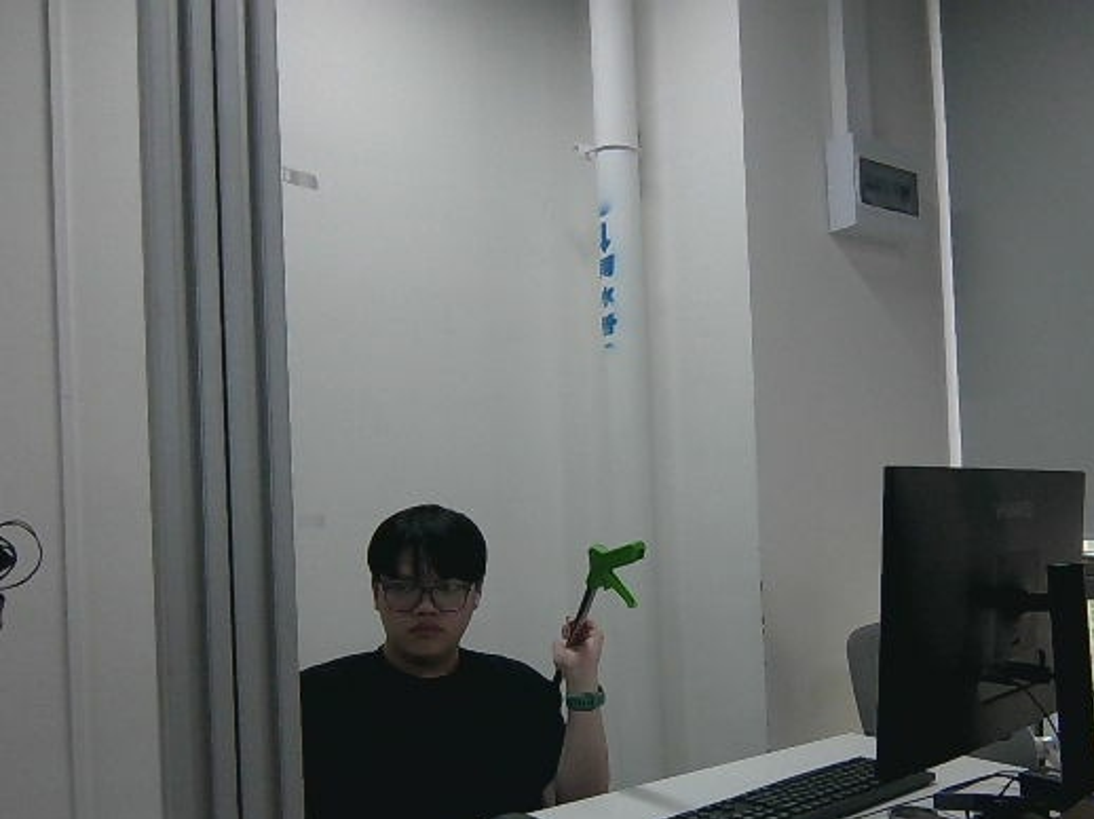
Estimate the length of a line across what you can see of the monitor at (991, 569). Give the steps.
True size ~ 32.0 cm
Edge pixels: (987, 744), (994, 470)
Size in the image = sqrt((994 - 987)**2 + (744 - 470)**2) = 274 px
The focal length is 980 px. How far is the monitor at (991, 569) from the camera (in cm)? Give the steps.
Depth = focal length * true size / size in the image = 980 * 32.0 / 274 = 114.5 cm
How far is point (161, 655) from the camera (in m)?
0.475
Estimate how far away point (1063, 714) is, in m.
1.113
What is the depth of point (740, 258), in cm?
250.8
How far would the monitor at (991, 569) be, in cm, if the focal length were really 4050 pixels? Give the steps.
Depth = focal length * true size / size in the image = 4050 * 32.0 / 274 = 473.0 cm
